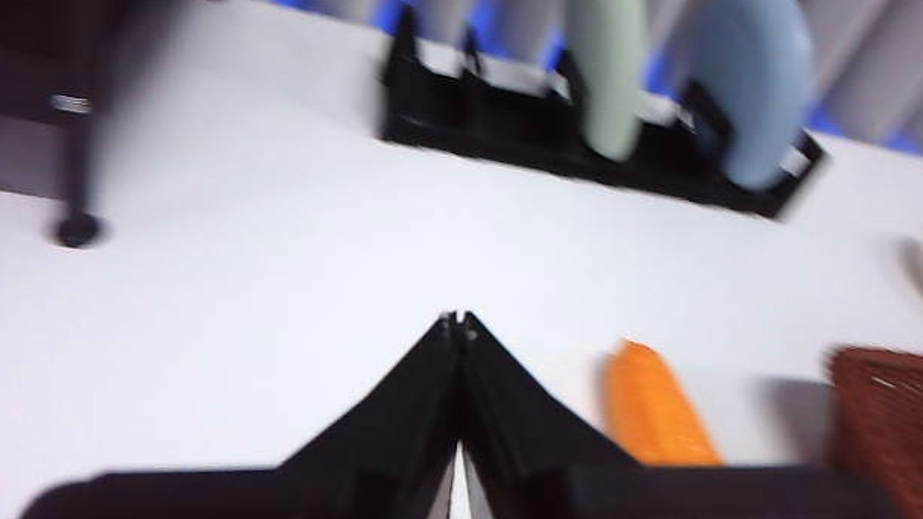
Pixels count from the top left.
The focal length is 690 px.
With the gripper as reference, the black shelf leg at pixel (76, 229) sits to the left.
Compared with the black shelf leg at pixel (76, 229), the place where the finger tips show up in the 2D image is lower.
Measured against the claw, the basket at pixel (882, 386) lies right.
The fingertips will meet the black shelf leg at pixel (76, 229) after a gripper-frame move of 21.1 cm left, 8.0 cm down and 23.8 cm forward.
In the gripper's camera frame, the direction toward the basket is down.
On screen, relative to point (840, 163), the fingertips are lower.
